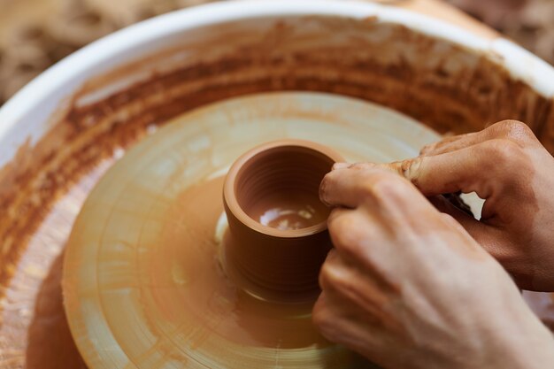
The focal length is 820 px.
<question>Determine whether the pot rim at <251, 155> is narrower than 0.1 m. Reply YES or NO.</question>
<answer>YES</answer>
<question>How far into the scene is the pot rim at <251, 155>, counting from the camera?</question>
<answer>51.9 cm</answer>
